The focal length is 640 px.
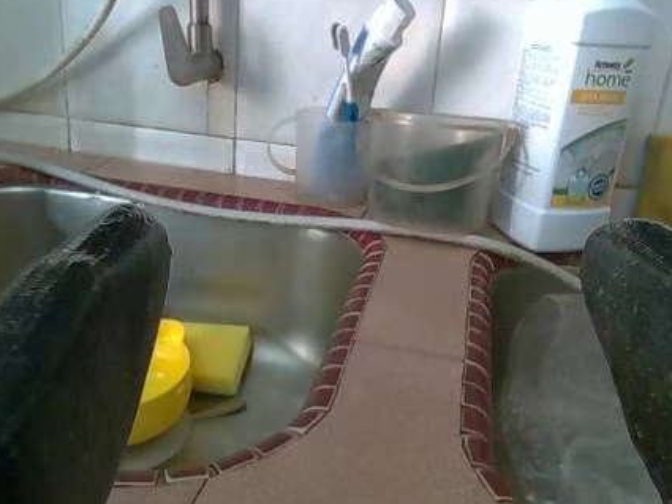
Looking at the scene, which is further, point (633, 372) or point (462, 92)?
point (462, 92)

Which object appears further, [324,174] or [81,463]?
[324,174]

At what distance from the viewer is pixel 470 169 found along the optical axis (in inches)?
19.46

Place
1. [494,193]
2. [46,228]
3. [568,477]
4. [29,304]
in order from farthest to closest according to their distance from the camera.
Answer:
[46,228] > [494,193] > [568,477] > [29,304]

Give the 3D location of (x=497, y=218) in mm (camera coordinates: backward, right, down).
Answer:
(-544, 137, -29)

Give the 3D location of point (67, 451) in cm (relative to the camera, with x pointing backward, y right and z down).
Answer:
(-6.7, -2.8, 2.1)

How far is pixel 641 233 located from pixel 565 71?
0.42 metres

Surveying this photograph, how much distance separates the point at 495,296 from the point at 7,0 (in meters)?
0.57

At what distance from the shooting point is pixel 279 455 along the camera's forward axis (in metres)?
0.29

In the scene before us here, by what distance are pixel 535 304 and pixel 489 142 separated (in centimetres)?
13.1

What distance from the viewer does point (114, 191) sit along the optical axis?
590 millimetres

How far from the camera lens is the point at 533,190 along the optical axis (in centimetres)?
50.8

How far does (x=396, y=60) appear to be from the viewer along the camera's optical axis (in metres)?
0.58

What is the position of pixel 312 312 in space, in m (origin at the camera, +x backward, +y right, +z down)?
(-0.572, -0.022, 0.053)

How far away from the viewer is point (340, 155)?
0.56m

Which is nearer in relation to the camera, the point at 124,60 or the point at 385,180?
the point at 385,180

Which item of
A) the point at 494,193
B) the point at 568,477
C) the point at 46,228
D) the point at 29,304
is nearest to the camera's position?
the point at 29,304

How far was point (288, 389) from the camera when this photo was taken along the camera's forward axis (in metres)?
0.57

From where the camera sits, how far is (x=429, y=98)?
59.1 cm

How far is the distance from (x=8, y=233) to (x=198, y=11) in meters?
0.28

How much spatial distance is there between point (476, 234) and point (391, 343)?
18.2 centimetres

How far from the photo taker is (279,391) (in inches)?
22.57
